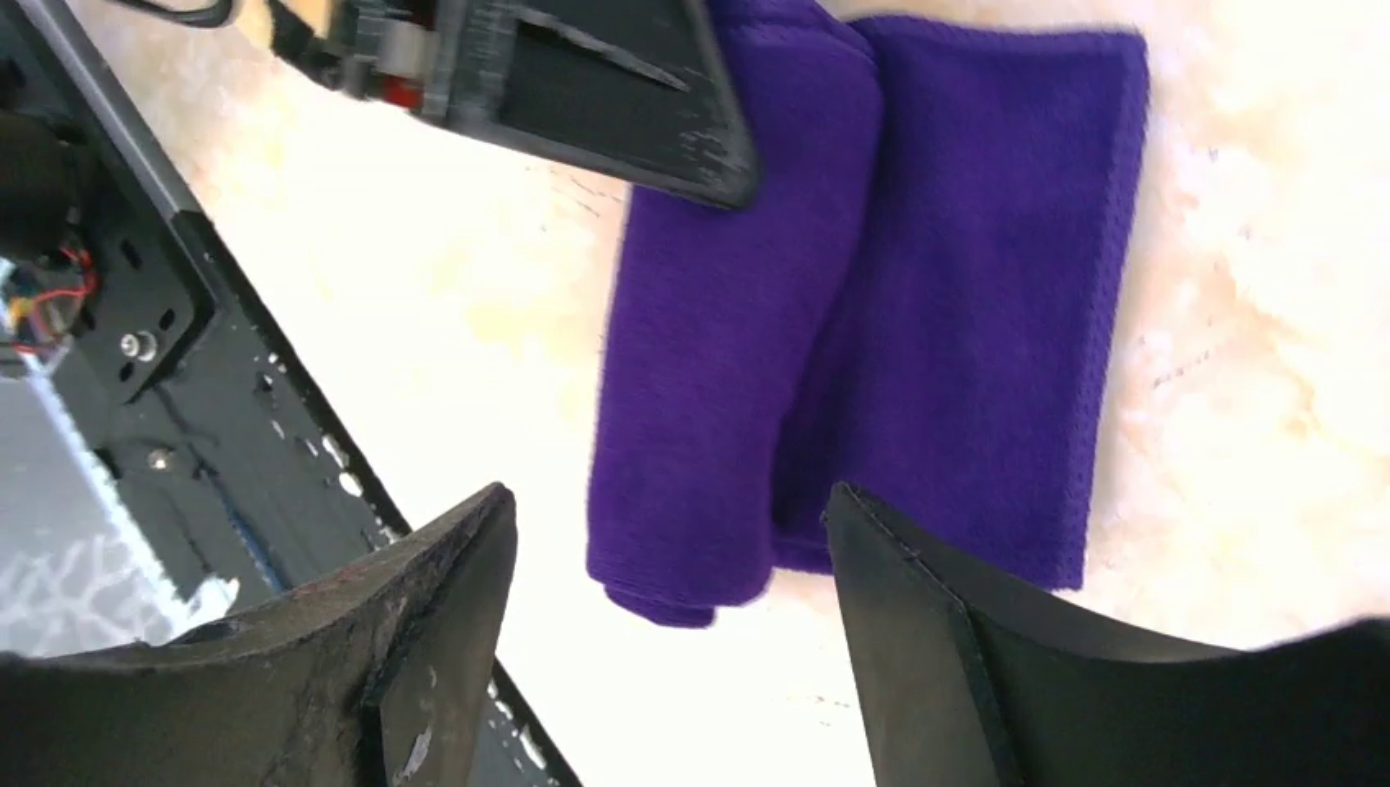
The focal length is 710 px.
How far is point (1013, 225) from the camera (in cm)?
18.7
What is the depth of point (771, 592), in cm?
22.8
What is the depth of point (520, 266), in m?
0.251
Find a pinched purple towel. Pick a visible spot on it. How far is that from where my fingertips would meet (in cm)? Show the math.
Where the fingertips would meet: at (676, 496), depth ≈ 14.9 cm
Pinched purple towel: at (861, 327), depth ≈ 20.3 cm
Forward = object depth - fingertip depth = 20.3 - 14.9 = 5.4 cm
Right of the fingertips ≈ 5.1 cm
Down from the fingertips ≈ -4.1 cm
Total distance = √(forward² + right² + down²) = √(5.4² + 5.1² + (-4.1)²) = 8.5 cm
